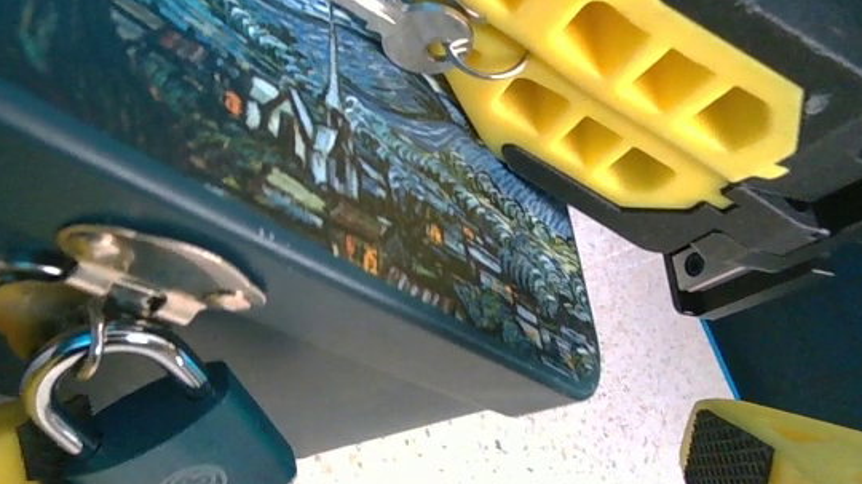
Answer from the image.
A tight bounding box around the key at (363, 2) must grow to also include the silvery hasp at (146, 275). Which side edge has to be pushed outward, the left or right one?

left

Seen from the camera, which direction should I sweep my arm to get from the silvery hasp at (146, 275) over to the key at (363, 2): right or left?

right

If the image were mirrored left to right before planning, on which side, right or left, would the padlock at (177, 460) appear?

right

